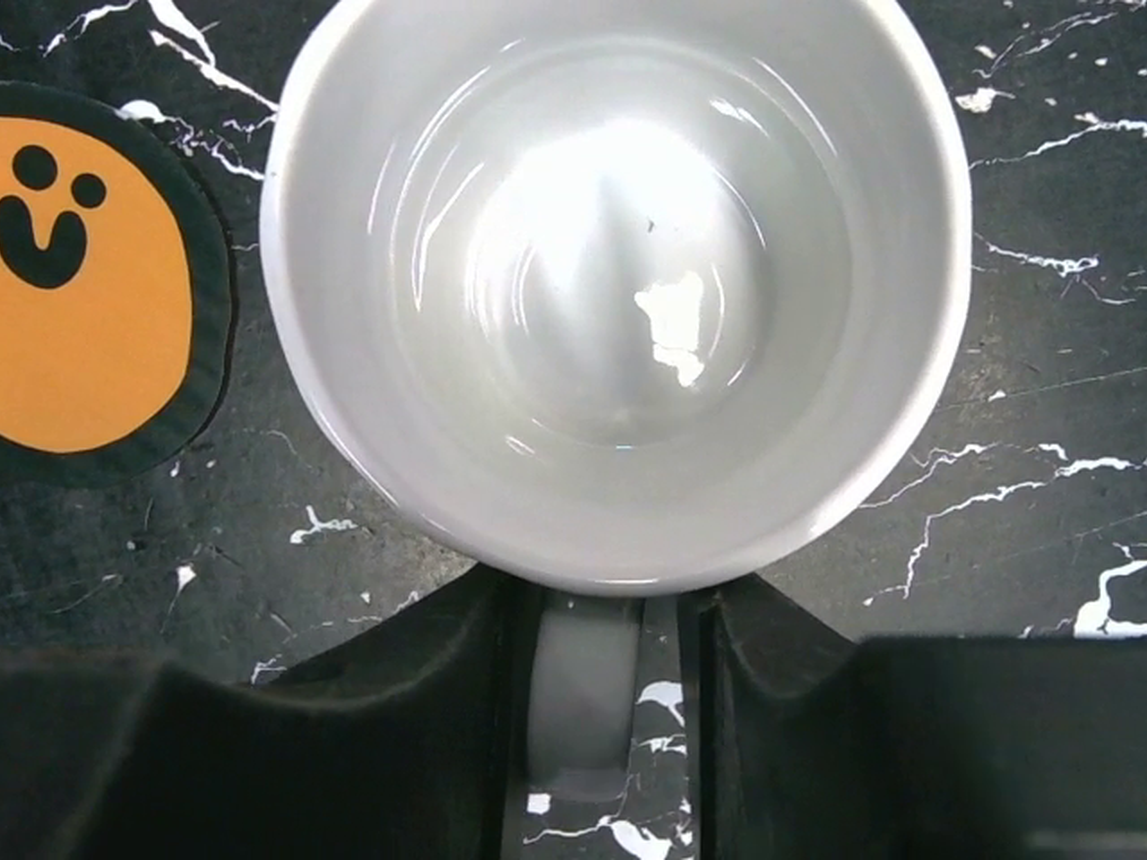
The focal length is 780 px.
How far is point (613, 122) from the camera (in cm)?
12.0
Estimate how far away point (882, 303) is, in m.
0.105
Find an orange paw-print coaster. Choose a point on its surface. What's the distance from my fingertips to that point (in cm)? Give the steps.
Where the fingertips would meet: at (612, 530), depth ≈ 14.9 cm
Orange paw-print coaster: at (58, 233), depth ≈ 17.3 cm
Ahead = object depth - fingertip depth = 17.3 - 14.9 = 2.4 cm
Right of the fingertips ≈ -12.6 cm
Down from the fingertips ≈ -6.4 cm
Total distance = sqrt(ahead^2 + right^2 + down^2) = sqrt(2.4^2 + (-12.6)^2 + (-6.4)^2) = 14.3 cm
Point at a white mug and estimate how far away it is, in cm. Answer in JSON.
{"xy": [617, 197], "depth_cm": 12.4}
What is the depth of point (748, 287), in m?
0.126
